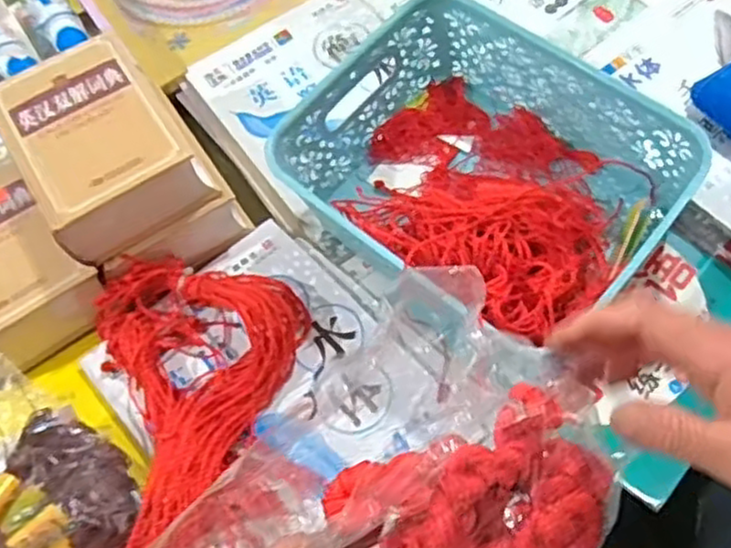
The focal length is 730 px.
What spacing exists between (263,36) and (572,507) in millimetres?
552

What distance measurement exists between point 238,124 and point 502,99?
242 millimetres

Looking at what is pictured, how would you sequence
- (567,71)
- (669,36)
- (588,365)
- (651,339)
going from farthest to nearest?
1. (669,36)
2. (567,71)
3. (588,365)
4. (651,339)

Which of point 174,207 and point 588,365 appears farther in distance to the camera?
point 174,207

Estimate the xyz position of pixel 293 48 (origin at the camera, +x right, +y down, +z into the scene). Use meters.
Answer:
(-0.064, -0.216, 0.710)

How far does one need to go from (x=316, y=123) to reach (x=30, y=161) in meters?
0.201

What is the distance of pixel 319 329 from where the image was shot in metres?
0.576

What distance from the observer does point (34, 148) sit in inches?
21.89

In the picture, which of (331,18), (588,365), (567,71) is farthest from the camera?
(331,18)

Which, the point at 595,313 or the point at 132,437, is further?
the point at 132,437

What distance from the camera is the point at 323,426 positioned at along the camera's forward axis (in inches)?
21.37

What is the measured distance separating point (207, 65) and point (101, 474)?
0.391m

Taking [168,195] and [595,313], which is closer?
[595,313]

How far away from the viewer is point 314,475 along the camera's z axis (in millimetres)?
526

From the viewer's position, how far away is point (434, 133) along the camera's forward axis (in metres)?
0.620

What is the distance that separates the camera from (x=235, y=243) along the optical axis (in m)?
0.622

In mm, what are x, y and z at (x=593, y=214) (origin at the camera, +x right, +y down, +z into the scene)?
(181, -47, 553)

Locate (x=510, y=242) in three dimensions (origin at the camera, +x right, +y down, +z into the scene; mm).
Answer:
(105, -23, 508)

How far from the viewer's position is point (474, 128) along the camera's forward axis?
2.042ft

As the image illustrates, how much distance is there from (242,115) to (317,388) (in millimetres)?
278

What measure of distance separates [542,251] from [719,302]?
0.145 m

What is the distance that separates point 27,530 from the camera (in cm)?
49.8

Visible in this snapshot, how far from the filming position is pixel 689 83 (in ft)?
1.873
